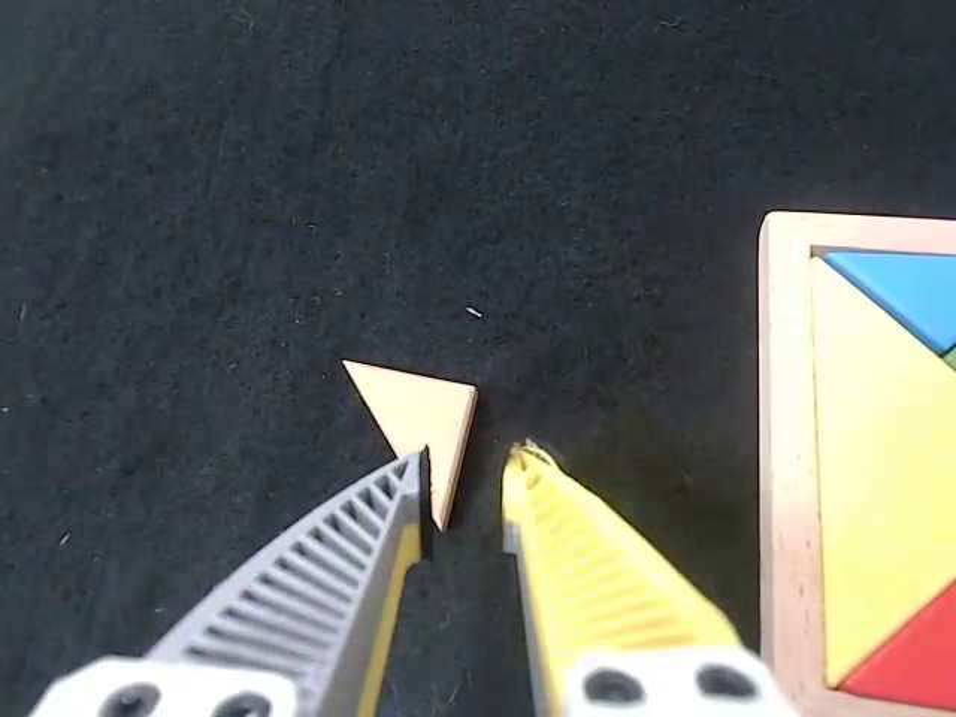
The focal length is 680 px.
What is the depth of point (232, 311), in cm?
18.9
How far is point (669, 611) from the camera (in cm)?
9.2
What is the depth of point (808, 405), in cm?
15.3
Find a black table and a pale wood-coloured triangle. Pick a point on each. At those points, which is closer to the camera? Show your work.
Black table: pixel (224, 181), depth ≈ 20.6 cm
Pale wood-coloured triangle: pixel (420, 407), depth ≈ 16.4 cm
Compare the depths: 16.4 < 20.6
Closer: pale wood-coloured triangle
